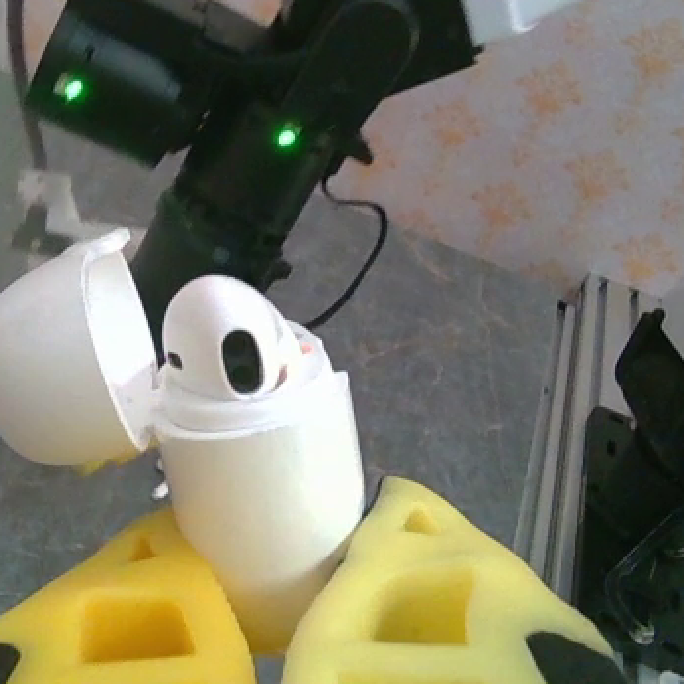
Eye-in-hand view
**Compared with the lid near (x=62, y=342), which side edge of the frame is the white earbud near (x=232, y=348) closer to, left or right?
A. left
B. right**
B. right

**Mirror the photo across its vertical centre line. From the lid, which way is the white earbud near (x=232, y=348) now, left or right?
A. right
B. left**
B. left

